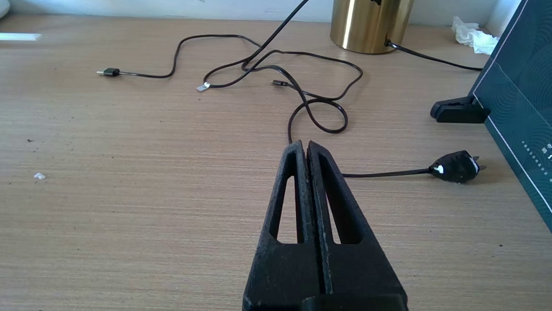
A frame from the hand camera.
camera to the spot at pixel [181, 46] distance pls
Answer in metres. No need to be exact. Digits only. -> 0.50
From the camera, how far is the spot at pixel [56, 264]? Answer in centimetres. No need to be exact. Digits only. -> 25
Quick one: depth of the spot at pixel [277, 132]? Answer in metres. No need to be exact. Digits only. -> 0.36
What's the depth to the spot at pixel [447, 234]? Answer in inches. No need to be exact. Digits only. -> 11
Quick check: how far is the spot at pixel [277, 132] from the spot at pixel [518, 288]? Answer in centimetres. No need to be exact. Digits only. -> 27
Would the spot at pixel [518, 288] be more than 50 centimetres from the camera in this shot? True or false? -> false
